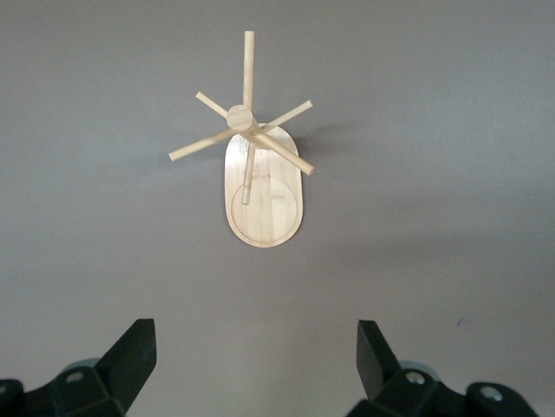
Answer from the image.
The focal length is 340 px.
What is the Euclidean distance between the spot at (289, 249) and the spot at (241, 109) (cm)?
Roughly 35.2 cm
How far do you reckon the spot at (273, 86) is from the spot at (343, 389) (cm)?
Roughly 58.0 cm
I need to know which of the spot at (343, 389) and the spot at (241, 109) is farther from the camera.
The spot at (343, 389)
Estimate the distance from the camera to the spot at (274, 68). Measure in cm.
Roughly 59.1 cm
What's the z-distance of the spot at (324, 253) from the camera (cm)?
Roughly 62.6 cm
